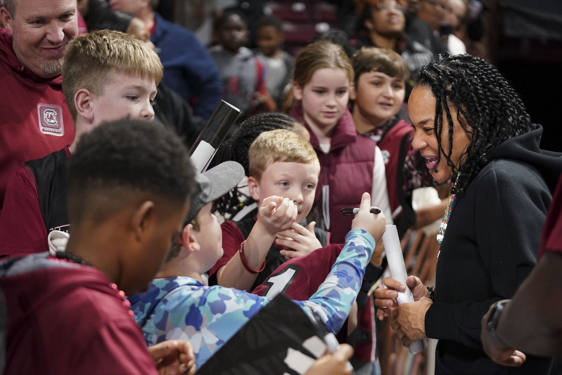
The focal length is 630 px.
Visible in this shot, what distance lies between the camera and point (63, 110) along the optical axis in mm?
2674

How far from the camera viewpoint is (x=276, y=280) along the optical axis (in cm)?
204

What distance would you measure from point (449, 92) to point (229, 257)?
100 centimetres

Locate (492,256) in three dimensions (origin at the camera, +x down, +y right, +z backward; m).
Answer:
(0.21, 0.63, -1.88)

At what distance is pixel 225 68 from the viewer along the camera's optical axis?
5.74 meters

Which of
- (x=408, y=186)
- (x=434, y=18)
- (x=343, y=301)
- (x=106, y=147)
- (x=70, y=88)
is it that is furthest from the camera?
(x=434, y=18)

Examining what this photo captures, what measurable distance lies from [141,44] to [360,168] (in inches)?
54.5

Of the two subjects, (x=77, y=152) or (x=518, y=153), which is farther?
(x=518, y=153)

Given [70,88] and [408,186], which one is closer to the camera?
[70,88]

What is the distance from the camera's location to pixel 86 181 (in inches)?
54.6

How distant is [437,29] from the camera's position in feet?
19.3

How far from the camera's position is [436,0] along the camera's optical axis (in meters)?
5.74

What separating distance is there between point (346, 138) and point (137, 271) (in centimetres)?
202

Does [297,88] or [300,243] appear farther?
[297,88]

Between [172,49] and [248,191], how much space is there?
209cm

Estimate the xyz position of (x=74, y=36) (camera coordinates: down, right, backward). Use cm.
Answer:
(-61, -83, -254)

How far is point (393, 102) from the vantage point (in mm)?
3654

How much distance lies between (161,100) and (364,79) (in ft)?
4.20

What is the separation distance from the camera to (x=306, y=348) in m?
1.45

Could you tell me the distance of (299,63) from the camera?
11.4 feet

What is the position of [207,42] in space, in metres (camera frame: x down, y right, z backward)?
(-1.72, -0.87, -7.46)

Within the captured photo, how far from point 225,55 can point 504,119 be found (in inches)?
165

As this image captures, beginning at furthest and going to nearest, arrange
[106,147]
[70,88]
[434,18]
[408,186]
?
[434,18] → [408,186] → [70,88] → [106,147]
